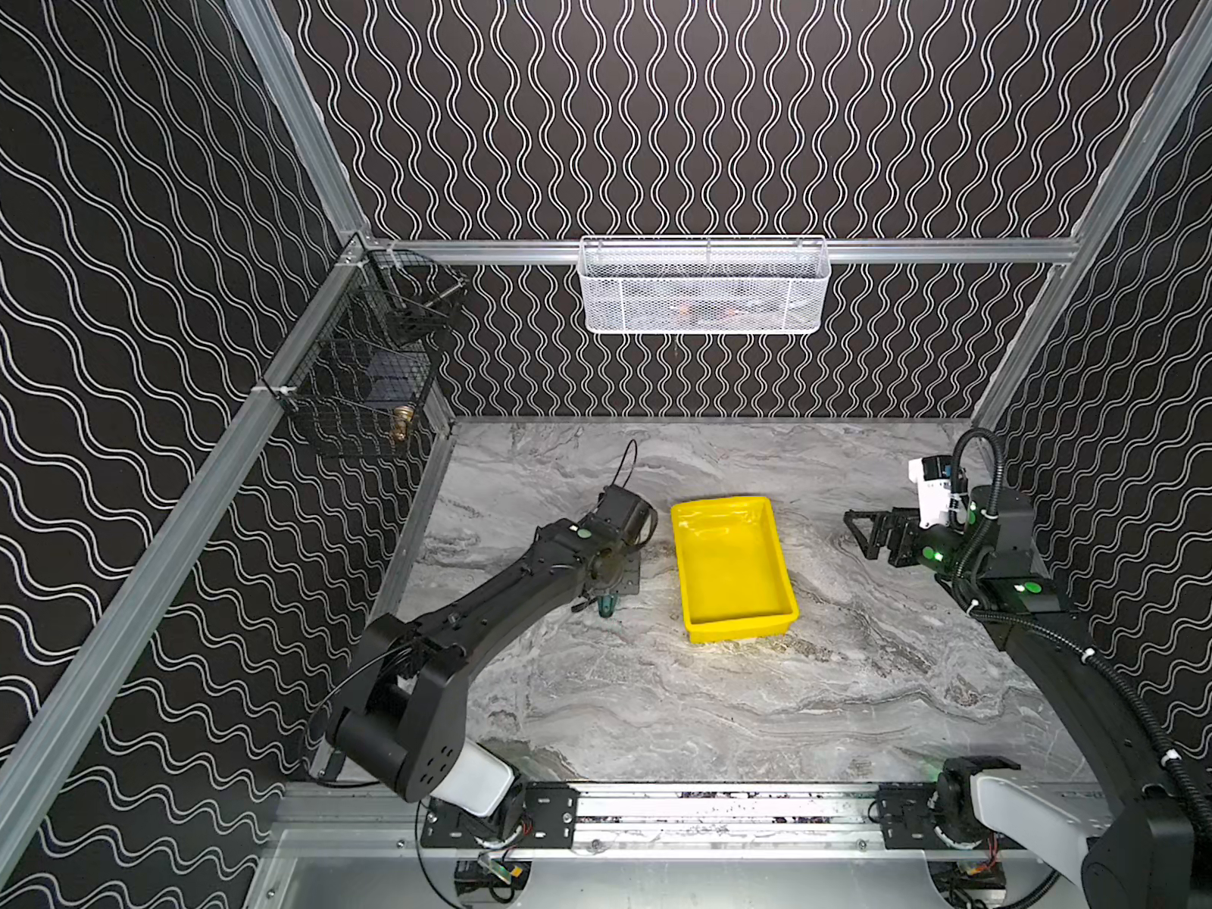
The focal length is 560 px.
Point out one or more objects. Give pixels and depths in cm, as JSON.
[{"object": "aluminium left corner post", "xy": [272, 51], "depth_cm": 72.2}, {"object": "black wire basket", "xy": [367, 369], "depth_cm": 93.0}, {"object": "aluminium left side rail", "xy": [229, 492], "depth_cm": 63.7}, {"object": "aluminium frame corner post", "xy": [1167, 81], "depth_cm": 76.2}, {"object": "aluminium horizontal back rail", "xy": [376, 251], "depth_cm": 92.6}]
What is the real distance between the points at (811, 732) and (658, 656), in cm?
25.6
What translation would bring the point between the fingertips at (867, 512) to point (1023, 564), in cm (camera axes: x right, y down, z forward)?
10.7, 4.6, -19.6
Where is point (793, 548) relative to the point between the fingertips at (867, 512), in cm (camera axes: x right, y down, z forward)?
-6.5, 7.7, 21.7
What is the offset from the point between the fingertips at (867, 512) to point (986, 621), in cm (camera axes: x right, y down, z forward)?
5.0, 10.1, -22.6
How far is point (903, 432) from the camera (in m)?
1.213
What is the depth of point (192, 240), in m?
0.625
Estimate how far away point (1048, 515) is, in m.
1.035
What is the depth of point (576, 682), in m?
0.882
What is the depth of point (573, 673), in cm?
88.5
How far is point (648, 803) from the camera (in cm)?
78.2
